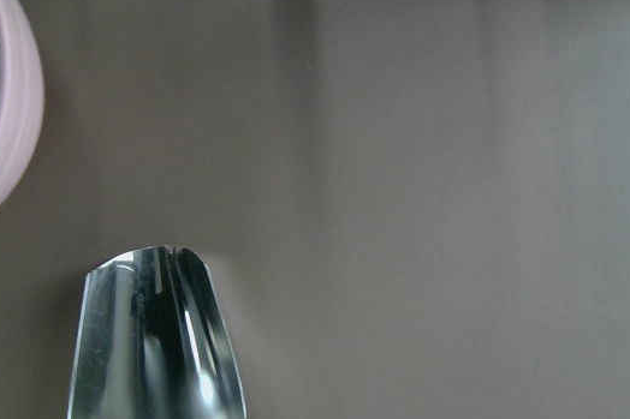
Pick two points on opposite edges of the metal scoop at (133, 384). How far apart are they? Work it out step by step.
Actual span ~ 9.6 cm
Opposite edges: (71, 379), (242, 395)
Span in the image = sqrt((242 - 71)**2 + (395 - 379)**2) = 172 px
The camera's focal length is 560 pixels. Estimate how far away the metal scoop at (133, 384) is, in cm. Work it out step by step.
Distance from the camera = focal length * actual span / span in the image = 560 * 9.6 / 172 = 31.3 cm
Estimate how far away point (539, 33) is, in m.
0.340
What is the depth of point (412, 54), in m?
0.338
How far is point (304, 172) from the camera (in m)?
0.339
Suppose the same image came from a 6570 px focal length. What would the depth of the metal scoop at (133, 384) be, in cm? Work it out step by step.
Distance from the camera = focal length * actual span / span in the image = 6570 * 9.6 / 172 = 366.7 cm
